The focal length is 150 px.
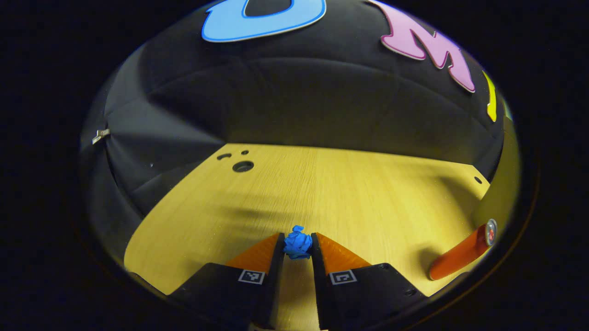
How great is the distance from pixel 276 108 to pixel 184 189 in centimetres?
30.1

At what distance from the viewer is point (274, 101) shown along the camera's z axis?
29.9 cm

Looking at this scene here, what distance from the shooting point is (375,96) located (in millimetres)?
247

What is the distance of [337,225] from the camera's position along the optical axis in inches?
7.75

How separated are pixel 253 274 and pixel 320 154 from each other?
353 mm

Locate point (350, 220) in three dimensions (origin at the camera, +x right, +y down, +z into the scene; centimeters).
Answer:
(8.6, 8.8, 20.3)

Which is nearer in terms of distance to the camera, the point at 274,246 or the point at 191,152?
the point at 274,246

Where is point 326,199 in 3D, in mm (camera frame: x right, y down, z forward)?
(55, 57, 246)

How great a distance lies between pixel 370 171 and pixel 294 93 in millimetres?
262

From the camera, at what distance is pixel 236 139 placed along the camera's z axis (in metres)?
0.408

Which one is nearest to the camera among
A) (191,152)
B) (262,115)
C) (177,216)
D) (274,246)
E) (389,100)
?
(274,246)

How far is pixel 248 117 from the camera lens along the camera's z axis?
34.4 centimetres

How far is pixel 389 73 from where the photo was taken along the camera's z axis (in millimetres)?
193

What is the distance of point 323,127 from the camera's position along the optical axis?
0.341 meters

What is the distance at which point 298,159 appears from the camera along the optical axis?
36.1cm

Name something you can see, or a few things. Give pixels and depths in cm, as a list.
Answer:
- blue crumpled paper [297, 243]: 12.1 cm

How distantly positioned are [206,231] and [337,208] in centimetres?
21.5

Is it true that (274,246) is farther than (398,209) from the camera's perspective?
No
